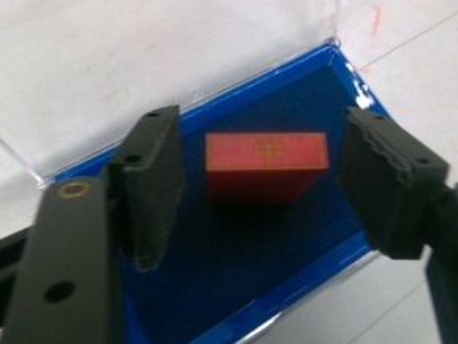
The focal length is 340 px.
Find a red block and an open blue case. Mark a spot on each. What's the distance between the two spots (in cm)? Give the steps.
Red block: pixel (267, 165), depth ~ 9.2 cm
Open blue case: pixel (236, 290), depth ~ 11.8 cm
Offset across the image ~ 4.5 cm
Depth offset = 11.8 - 9.2 = 2.6 cm
Total distance = sqrt(offset across the image**2 + depth offset**2) = sqrt(4.5**2 + 2.6**2) = 5.2 cm
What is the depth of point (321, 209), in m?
0.129
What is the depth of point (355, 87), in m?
0.146
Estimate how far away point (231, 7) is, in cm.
17.4
